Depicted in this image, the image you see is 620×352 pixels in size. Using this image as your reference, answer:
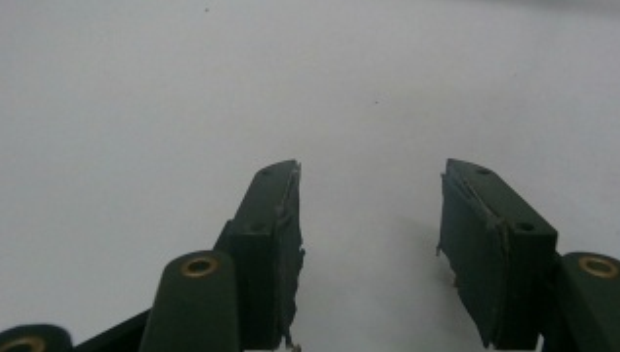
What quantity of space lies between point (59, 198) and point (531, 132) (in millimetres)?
166

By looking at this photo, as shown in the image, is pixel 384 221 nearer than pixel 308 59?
Yes

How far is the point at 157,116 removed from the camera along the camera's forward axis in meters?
0.172

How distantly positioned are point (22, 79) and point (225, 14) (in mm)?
101

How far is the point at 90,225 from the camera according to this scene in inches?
5.92

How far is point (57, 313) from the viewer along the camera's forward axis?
13.5 cm

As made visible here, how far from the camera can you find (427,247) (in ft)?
0.390

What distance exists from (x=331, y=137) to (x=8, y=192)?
0.125 meters

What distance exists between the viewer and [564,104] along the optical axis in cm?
13.3

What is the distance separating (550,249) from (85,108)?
18.3 centimetres

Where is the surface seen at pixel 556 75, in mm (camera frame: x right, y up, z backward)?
(85, 35, -140)

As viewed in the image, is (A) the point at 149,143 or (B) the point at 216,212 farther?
(A) the point at 149,143

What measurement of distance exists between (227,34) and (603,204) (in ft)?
0.521

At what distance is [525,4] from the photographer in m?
0.161

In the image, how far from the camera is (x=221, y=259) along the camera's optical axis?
71 mm

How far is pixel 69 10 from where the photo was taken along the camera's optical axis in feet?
0.760

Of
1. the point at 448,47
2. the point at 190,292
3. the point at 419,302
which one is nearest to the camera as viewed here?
the point at 190,292

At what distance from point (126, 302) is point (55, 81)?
4.81 inches

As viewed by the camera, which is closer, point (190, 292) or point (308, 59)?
point (190, 292)

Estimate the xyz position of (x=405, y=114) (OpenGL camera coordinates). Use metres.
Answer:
(0.033, 0.021, -0.146)

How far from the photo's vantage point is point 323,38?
0.176 metres

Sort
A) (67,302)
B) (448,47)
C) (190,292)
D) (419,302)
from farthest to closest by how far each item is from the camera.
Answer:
(448,47)
(67,302)
(419,302)
(190,292)

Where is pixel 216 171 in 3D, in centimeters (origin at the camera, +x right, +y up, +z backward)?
(-3.3, 0.2, -15.1)
